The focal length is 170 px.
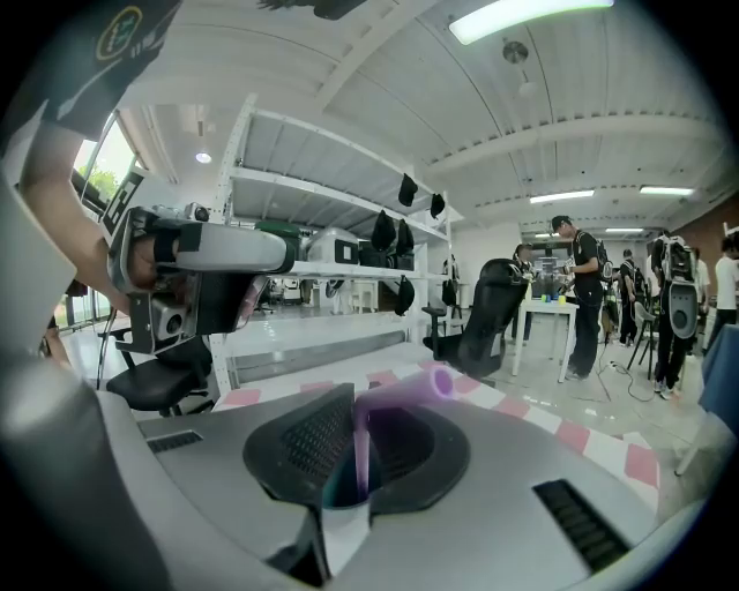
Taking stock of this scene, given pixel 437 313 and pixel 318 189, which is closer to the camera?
pixel 318 189

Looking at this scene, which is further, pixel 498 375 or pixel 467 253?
pixel 467 253

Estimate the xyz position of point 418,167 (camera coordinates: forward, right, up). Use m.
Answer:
(2.153, 0.704, 1.820)

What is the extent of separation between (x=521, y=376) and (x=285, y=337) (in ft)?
6.746

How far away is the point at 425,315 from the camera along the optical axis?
4.876ft

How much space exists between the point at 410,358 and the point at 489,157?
276.3 centimetres

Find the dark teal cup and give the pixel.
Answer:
(334,485)

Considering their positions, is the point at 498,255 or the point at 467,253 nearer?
the point at 498,255

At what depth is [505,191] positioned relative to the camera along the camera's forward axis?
2638mm

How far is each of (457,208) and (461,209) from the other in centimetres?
16.8

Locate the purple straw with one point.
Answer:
(359, 457)

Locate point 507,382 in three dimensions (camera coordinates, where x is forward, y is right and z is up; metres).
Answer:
(1.261, 1.267, -0.816)

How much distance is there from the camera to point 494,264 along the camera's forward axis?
0.914 meters

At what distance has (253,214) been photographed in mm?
1019

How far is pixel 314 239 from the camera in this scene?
1040mm

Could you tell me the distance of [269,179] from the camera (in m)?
0.664

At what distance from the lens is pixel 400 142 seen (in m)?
1.880

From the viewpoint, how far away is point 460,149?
1.886m

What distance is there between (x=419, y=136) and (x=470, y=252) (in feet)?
12.187
